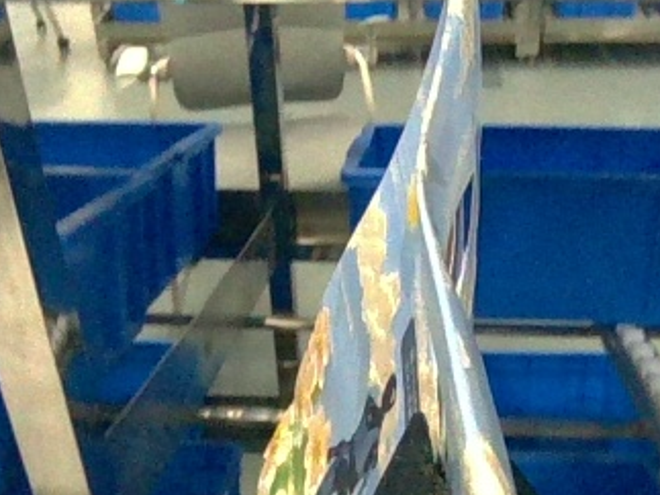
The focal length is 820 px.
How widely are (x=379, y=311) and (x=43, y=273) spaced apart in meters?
0.34

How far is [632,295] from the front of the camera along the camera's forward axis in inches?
33.16

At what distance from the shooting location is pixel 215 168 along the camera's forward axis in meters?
1.16

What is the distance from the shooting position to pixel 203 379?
32.85 inches

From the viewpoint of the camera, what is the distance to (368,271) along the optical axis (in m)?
0.15

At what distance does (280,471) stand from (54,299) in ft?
0.96

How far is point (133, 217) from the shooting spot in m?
0.85

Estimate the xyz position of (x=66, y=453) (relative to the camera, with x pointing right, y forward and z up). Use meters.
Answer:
(-0.151, 0.478, -0.119)

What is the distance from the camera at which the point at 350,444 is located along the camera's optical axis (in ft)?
0.48

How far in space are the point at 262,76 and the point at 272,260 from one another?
255 mm

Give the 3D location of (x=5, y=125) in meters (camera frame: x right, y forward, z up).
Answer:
(-0.156, 0.400, 0.059)

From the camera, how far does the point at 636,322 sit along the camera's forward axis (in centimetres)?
85.2

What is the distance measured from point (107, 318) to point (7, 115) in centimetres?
41.5

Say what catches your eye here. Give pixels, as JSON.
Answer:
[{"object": "flat flower-print paper gift bag", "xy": [387, 358]}]

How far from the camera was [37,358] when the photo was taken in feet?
1.46
